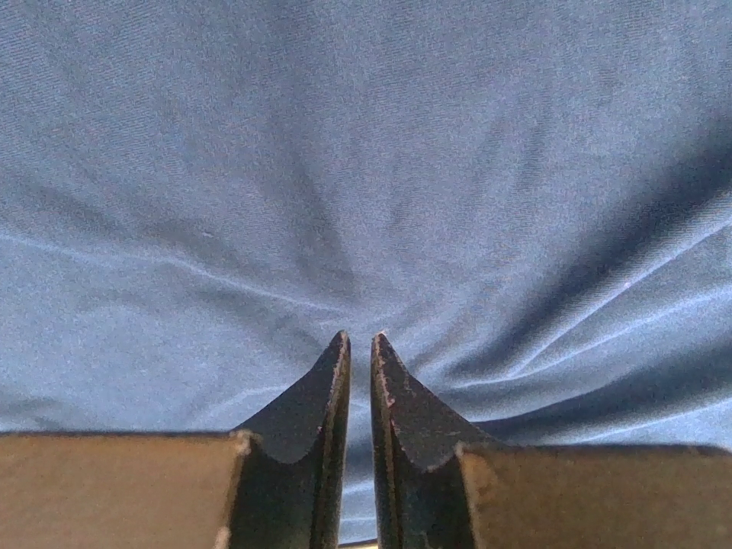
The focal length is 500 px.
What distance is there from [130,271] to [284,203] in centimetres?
6.2

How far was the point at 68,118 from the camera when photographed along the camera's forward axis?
0.430 ft

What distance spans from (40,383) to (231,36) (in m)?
0.174

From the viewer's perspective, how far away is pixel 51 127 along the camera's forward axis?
0.133 metres

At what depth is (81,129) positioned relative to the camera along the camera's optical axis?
133mm

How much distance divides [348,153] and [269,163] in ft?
0.074

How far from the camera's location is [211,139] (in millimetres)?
135

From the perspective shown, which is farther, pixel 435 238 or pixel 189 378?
pixel 189 378

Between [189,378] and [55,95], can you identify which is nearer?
[55,95]

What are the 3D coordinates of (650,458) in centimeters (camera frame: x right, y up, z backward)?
(1.9, -1.2, -3.2)

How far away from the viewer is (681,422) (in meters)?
0.223

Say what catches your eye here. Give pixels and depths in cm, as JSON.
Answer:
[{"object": "navy cloth", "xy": [348, 171], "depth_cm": 14.2}]

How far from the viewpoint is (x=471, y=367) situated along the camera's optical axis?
0.647 feet

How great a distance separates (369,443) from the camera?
0.237 metres

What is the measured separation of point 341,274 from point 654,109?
0.334ft

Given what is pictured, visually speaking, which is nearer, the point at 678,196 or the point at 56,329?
the point at 678,196

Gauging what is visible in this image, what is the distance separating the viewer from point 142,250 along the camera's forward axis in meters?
0.160

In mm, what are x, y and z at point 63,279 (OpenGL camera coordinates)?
(-104, -2, -169)
